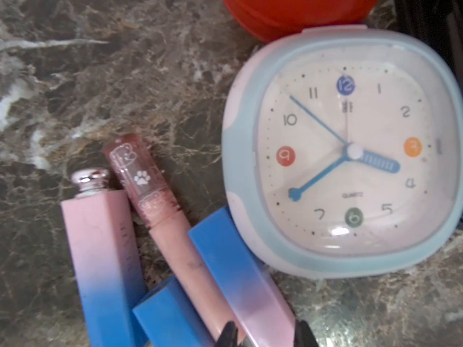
Sideways, where's the pale pink tube seen at x=139, y=173 compared to the fingertips in inches? Don't use digits.
Two inches left
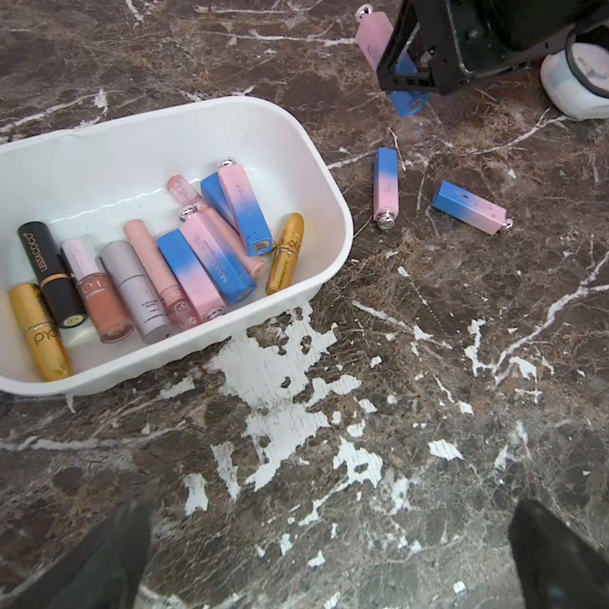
Sideways, where's the lipstick seen at x=454, y=199 compared to the fingertips in inches? Don't use digits.
Five inches right
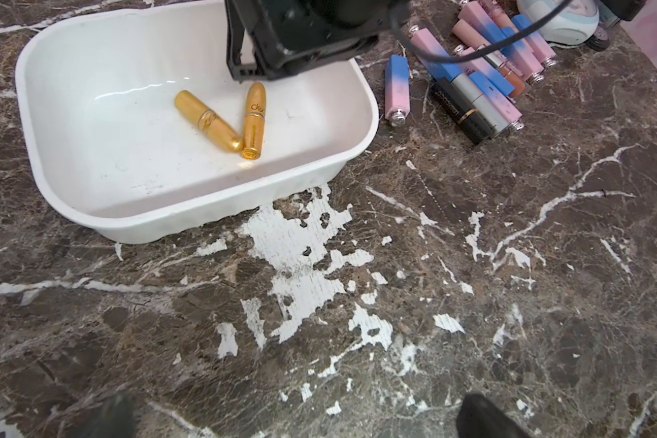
Sideways, where's the white storage box seen at x=129, y=171 compared to the fingertips in inches? Don't use digits.
Five inches left
